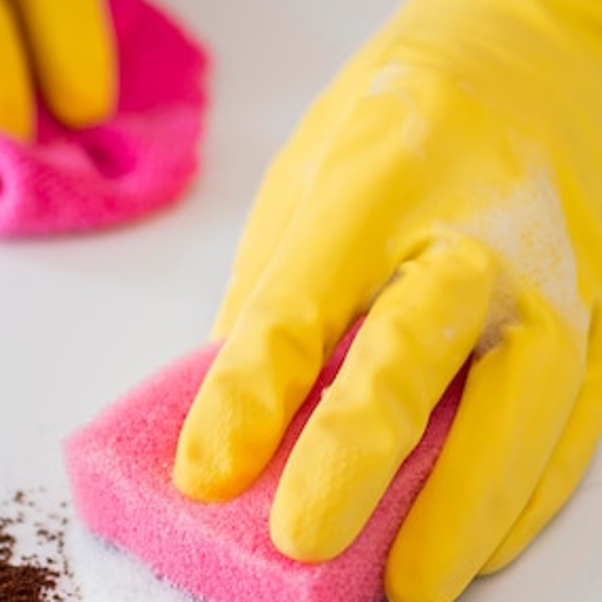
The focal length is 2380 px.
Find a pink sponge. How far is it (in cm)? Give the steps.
Location: (241, 522)
Endpoints: (68, 442), (381, 581)
Apparent span = √((381 - 68)² + (581 - 442)²) = 342 px
True span ≈ 7.8 cm
Distance = focal length · true span / apparent span = 2380 · 7.8 / 342 = 54.3 cm
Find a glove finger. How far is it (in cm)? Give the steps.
Location: (381, 400)
Endpoints: (292, 556), (474, 243)
Apparent span = √((474 - 292)² + (556 - 243)²) = 362 px
True span ≈ 8.0 cm
Distance = focal length · true span / apparent span = 2380 · 8.0 / 362 = 52.6 cm
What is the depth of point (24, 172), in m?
0.686
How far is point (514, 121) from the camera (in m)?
0.594
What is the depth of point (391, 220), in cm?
56.4
